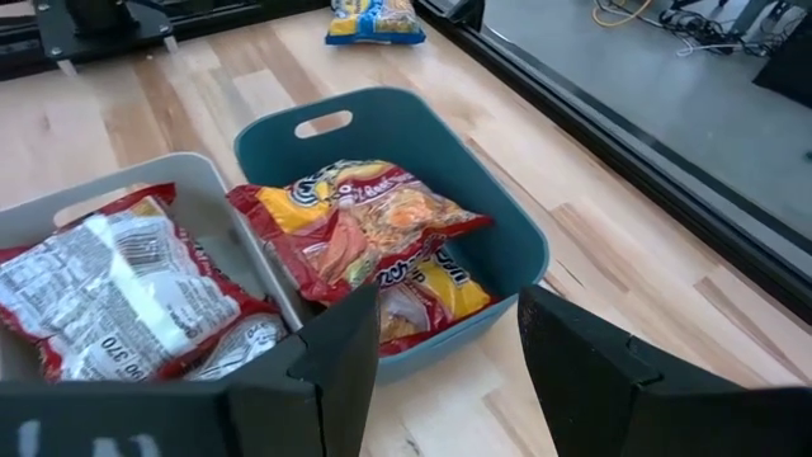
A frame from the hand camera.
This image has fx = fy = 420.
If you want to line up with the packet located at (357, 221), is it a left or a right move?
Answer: Left
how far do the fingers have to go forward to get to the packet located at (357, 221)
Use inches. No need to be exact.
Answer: About 5 inches
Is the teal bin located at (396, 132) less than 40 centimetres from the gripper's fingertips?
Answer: Yes
